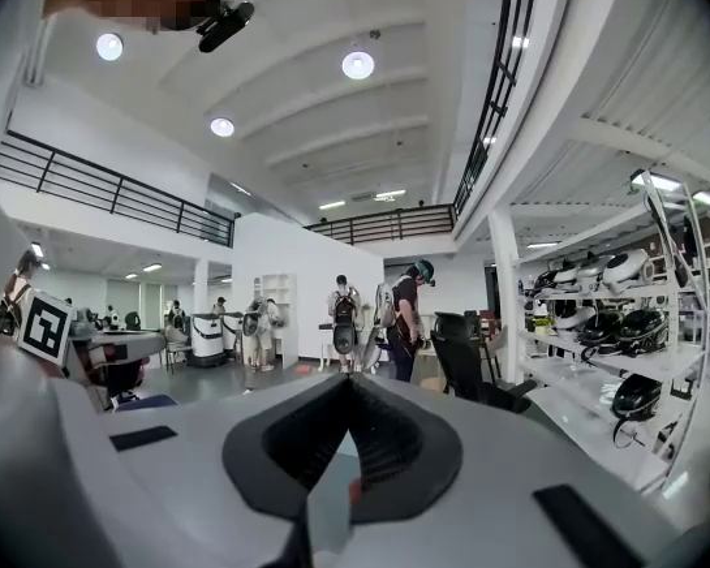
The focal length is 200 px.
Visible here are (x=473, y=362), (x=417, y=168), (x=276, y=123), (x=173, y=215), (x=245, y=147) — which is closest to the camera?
(x=473, y=362)

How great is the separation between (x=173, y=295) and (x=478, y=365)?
10.337 meters

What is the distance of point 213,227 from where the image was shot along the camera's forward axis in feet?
14.408

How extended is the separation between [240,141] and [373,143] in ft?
13.659

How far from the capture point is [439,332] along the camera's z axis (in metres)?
1.193

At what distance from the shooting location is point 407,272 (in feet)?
6.209

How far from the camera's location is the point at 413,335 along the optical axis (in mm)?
1750

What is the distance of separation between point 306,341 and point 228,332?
179.2 centimetres

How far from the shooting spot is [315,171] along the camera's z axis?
6.474 metres

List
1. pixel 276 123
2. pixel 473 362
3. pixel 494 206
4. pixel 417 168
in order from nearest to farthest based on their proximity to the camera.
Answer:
1. pixel 473 362
2. pixel 494 206
3. pixel 276 123
4. pixel 417 168

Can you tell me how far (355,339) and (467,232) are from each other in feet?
9.868

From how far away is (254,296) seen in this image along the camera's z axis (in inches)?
160.28

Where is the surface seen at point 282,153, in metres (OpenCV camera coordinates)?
(-2.368, -4.268, 5.452)

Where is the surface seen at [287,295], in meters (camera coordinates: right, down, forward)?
(-1.393, 0.234, 3.923)

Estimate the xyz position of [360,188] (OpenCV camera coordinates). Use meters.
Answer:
(0.228, -3.951, 7.611)

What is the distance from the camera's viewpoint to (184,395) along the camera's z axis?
199.1 cm

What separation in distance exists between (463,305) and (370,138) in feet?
18.924

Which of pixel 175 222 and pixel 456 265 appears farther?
pixel 456 265

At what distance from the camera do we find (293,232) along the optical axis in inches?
162.07

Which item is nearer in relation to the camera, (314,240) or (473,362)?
(473,362)

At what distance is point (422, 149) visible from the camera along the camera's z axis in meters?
5.511

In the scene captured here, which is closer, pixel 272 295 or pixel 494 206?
pixel 494 206

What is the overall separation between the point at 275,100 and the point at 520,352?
701.8 cm
